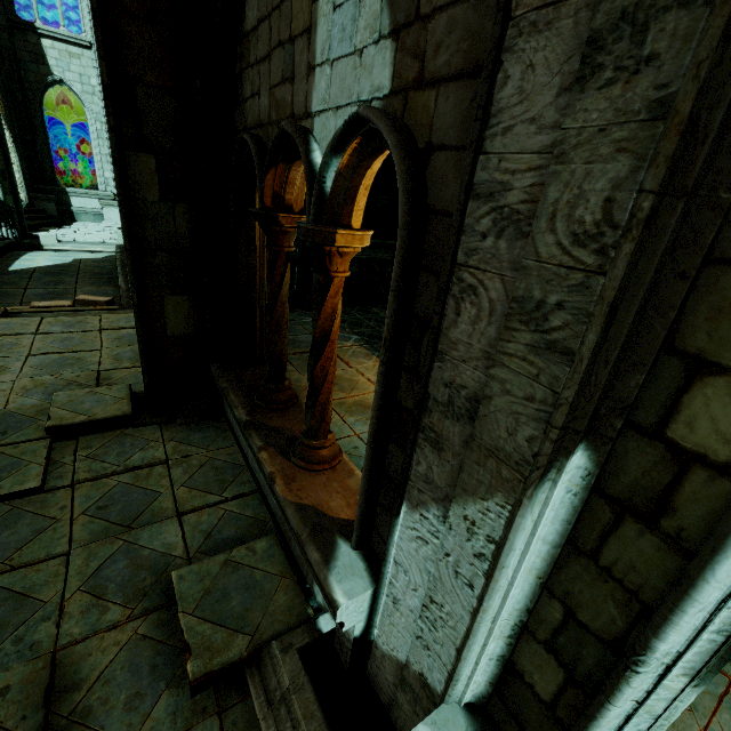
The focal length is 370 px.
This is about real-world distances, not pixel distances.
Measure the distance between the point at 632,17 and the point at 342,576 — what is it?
2.51m

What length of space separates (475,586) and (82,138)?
32035 millimetres

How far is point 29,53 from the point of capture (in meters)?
15.3

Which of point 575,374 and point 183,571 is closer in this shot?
point 575,374

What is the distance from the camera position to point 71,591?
261cm

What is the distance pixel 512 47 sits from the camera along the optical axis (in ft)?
3.41

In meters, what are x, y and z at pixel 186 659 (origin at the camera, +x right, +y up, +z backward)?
(-1.08, -1.78, -2.21)

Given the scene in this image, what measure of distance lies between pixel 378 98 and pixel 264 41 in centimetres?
181

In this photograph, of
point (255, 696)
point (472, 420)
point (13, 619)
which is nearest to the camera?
point (472, 420)

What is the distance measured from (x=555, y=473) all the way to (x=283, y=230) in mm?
2682

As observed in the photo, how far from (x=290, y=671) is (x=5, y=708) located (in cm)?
154

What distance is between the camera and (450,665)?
1.62 metres

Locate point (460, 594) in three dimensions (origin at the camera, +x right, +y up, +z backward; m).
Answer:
(0.39, -0.95, -1.51)

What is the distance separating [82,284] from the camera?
9164mm

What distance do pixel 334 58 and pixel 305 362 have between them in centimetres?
506

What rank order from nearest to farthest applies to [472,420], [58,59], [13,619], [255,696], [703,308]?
[703,308] < [472,420] < [255,696] < [13,619] < [58,59]

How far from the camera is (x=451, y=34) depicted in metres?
1.36

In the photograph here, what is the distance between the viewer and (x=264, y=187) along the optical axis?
2.87m

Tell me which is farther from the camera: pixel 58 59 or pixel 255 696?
pixel 58 59

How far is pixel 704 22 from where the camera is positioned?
0.71 metres

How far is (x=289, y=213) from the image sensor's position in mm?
2975

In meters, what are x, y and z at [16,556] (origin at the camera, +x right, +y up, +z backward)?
(-2.67, -1.47, -2.80)

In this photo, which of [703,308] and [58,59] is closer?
[703,308]
